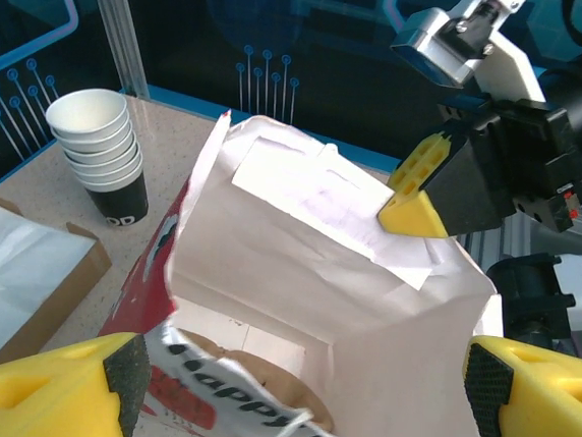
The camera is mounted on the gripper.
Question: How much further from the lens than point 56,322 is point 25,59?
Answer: Roughly 15 cm.

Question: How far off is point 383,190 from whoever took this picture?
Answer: Approximately 25 cm.

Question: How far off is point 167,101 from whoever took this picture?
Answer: About 83 cm from the camera.

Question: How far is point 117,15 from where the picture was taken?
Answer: Around 73 cm.

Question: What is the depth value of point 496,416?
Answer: It's roughly 8 cm from the lens.

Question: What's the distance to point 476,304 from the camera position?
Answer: It's roughly 26 cm from the lens.

